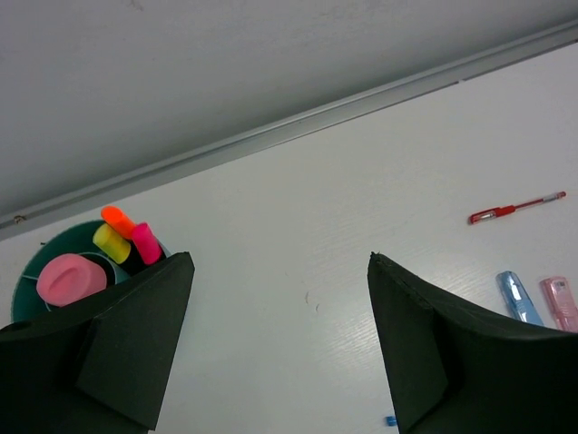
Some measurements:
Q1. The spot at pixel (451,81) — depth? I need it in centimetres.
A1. 58.5 centimetres

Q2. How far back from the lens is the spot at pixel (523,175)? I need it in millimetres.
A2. 504 millimetres

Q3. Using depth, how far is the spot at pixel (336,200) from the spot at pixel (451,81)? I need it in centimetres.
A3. 30.7 centimetres

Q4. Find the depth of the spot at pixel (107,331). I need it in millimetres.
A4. 84 millimetres

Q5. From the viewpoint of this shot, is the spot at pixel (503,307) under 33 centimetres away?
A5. no

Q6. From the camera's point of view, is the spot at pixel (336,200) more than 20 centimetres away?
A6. yes

